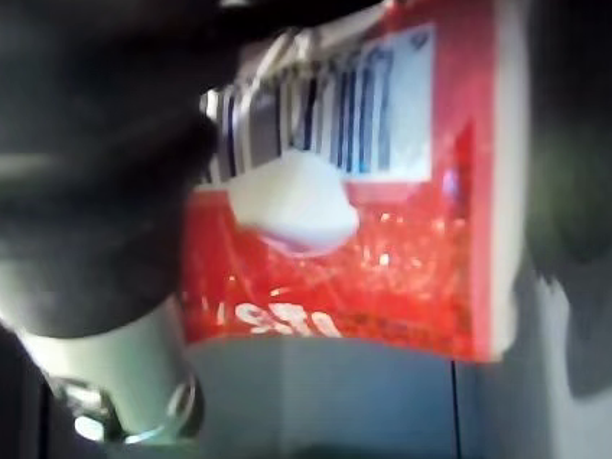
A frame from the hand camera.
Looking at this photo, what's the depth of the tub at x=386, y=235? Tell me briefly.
About 8.0 cm.
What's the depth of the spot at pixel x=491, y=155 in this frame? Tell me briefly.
The spot at pixel x=491, y=155 sits about 7.0 cm away.
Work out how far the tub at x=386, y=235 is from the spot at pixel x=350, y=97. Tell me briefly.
It's about 2.5 cm.
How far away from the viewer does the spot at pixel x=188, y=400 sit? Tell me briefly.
It's about 9.7 cm away.
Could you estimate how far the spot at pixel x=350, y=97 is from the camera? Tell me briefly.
That's 7.8 cm.
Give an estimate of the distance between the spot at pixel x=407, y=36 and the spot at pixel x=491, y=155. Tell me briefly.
2.3 cm or so.
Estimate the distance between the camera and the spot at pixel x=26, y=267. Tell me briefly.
6.7 cm.
